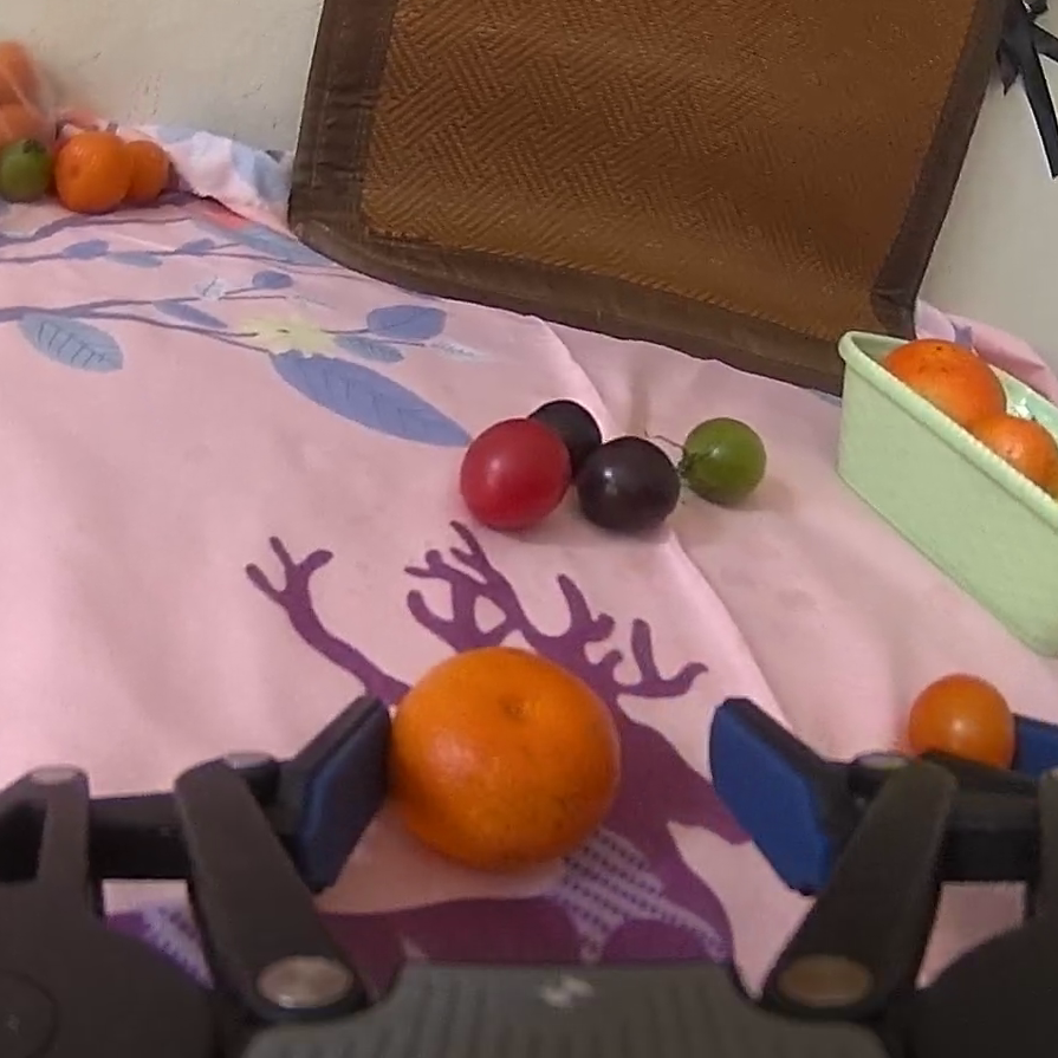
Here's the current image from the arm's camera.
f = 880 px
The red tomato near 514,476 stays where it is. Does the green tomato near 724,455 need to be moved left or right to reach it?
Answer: Left
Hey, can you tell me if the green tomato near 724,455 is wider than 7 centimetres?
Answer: No
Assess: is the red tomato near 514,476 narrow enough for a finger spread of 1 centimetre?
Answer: No
